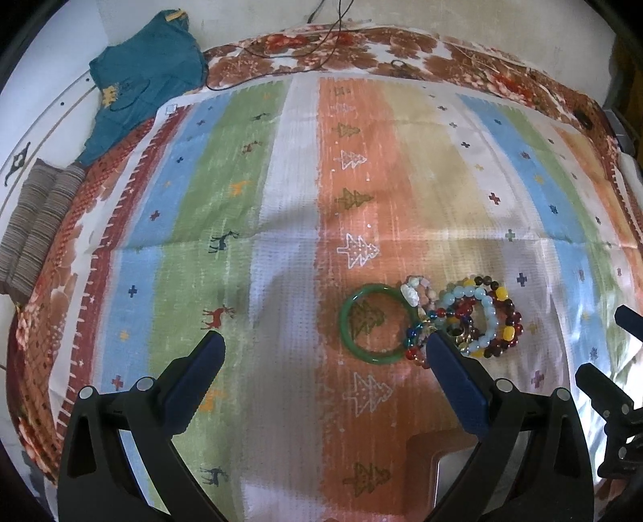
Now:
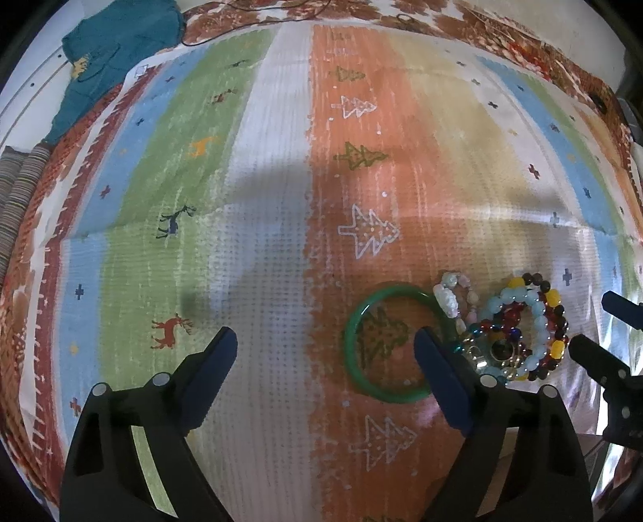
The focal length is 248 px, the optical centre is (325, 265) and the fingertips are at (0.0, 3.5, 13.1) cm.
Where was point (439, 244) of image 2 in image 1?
[407, 258]
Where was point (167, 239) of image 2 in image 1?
[217, 254]
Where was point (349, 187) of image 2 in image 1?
[344, 221]
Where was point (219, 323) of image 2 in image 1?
[255, 309]
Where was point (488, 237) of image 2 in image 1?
[447, 252]
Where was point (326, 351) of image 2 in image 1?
[328, 327]
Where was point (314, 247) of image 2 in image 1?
[321, 261]
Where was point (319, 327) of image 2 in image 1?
[324, 311]
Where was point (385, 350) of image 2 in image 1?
[368, 328]
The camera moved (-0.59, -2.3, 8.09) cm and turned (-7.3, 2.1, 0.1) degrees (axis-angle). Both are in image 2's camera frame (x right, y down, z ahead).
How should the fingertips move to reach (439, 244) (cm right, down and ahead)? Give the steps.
Match in image 1: (407, 258)
Lens distortion: too large to triangulate
Depth: about 15.9 cm
Right of the camera: about 8.0 cm
Down from the camera: about -1.4 cm
Offset = (right, down, depth) - fingertips = (8.0, -1.4, 15.9) - (0.0, 3.5, 13.1) = (8.0, -4.9, 2.8) cm
Between the fingers? no
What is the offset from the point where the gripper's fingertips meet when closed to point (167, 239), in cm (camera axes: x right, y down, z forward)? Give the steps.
Match in image 1: (217, 254)
Lens distortion: too large to triangulate
Depth: about 15.7 cm
Right of the camera: about -11.8 cm
Down from the camera: about -1.9 cm
Offset = (right, down, depth) - fingertips = (-11.8, -1.9, 15.7) - (0.0, 3.5, 13.1) = (-11.8, -5.4, 2.6) cm
Between the fingers? no
